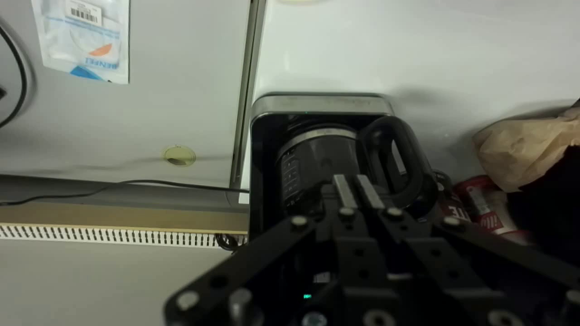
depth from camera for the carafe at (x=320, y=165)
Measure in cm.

39.7 cm

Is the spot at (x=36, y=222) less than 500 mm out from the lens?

no

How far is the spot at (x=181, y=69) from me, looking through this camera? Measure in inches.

23.5 in

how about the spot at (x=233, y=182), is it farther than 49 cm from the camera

yes

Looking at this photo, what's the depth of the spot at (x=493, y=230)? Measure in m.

0.547 m

